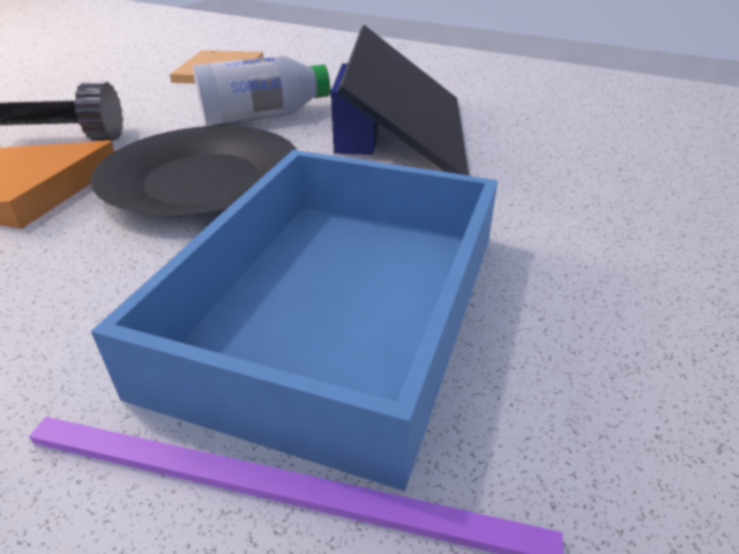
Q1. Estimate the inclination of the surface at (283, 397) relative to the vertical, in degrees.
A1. 0 degrees

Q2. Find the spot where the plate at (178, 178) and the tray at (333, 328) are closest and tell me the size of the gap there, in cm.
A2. 1.1 centimeters

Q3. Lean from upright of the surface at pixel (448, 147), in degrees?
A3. 54 degrees

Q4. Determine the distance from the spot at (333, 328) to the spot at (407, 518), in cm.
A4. 10.7 centimeters

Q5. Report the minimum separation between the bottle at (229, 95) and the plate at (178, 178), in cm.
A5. 2.1 centimeters

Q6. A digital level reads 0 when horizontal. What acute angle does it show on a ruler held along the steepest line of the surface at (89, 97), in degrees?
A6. 39 degrees

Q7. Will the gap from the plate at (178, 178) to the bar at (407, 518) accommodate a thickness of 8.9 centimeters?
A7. yes

